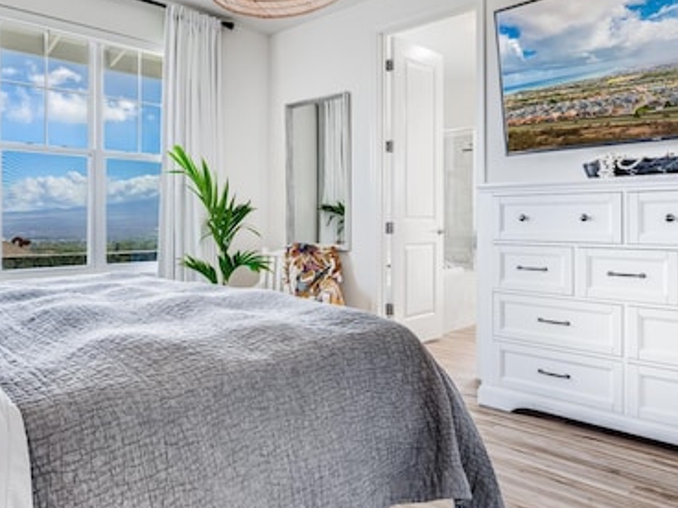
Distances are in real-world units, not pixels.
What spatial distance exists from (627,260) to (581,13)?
1259mm

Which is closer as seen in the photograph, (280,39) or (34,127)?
(34,127)

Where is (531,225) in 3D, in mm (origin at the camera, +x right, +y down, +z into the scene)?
(979, -158, 3160)

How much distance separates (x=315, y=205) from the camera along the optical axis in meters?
4.56

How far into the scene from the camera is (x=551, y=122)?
3218 mm

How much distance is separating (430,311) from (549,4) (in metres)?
2.39

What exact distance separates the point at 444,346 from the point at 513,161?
68.6 inches

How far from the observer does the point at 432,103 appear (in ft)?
15.1

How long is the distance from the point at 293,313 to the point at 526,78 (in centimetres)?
220

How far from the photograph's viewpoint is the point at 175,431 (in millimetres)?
1069

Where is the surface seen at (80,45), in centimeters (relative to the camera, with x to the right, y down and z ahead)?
(-174, -141, 349)

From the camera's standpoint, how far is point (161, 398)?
1.07 m

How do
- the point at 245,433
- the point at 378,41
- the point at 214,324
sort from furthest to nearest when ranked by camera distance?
the point at 378,41 > the point at 214,324 > the point at 245,433

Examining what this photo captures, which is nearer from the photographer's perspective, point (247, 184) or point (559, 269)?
point (559, 269)

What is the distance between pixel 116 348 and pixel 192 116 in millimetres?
3119

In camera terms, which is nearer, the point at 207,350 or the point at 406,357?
the point at 207,350

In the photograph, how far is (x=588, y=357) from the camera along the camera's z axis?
2997 mm

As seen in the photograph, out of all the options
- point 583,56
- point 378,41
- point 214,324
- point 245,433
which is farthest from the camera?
point 378,41

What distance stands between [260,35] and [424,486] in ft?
13.0

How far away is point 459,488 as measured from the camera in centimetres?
164

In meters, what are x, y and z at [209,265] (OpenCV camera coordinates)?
(-0.98, 0.09, 4.11)

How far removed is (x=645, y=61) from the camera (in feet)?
9.59

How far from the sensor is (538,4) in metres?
3.15
